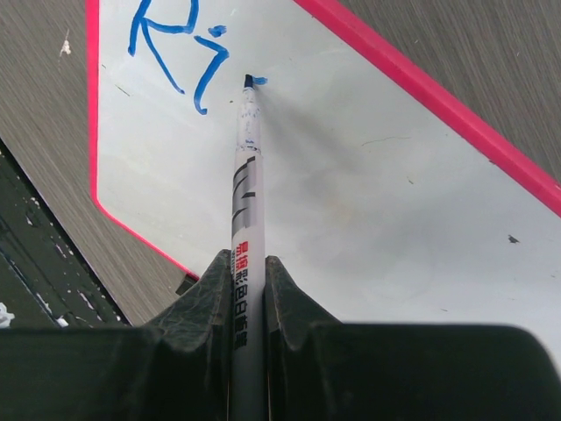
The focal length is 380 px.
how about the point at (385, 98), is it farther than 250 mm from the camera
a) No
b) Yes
a) No
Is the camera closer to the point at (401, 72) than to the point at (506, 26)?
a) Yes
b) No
a) Yes
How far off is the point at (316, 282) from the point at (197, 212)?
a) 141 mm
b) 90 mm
b) 90 mm
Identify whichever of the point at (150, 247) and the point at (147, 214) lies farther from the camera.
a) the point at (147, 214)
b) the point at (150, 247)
b) the point at (150, 247)
